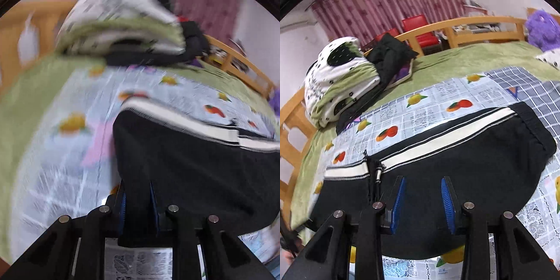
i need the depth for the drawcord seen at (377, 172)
About 29.9 cm
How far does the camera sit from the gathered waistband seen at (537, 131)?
About 21.2 cm
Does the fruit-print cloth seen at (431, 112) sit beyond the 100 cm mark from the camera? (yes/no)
No
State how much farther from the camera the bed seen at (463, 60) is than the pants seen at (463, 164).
About 37.6 cm
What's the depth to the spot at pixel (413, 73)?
About 73.5 cm
